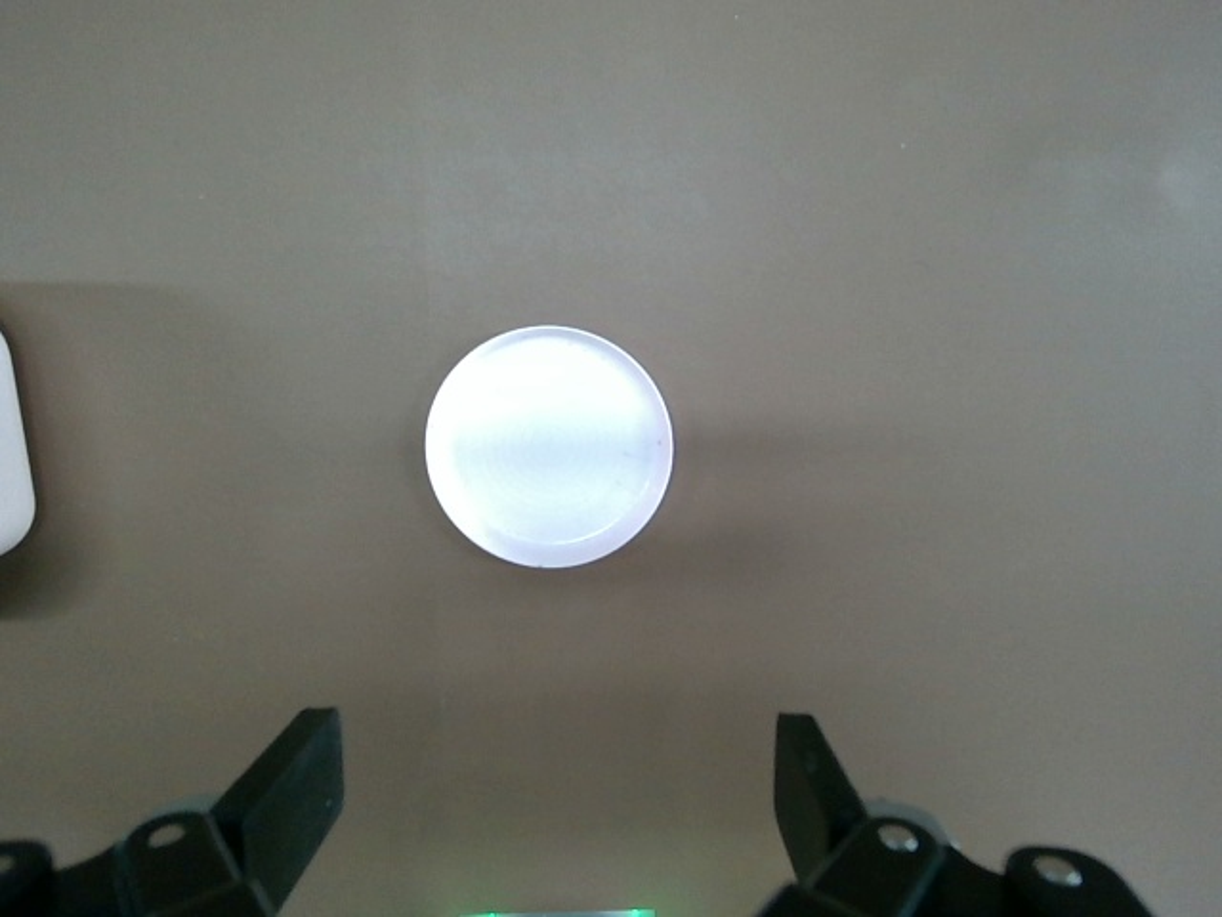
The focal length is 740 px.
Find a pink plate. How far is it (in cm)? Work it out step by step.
Location: (548, 444)
Opposite edges: (461, 359), (635, 533)
Size in the image = sqrt((635 - 461)^2 + (533 - 359)^2) = 246 px
Actual size: about 18.6 cm
Distance = focal length * actual size / size in the image = 740 * 18.6 / 246 = 56.0 cm
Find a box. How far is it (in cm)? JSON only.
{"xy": [10, 461], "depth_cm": 52.6}
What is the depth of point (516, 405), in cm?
56.3
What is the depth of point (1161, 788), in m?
0.654
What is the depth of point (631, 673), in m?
0.614
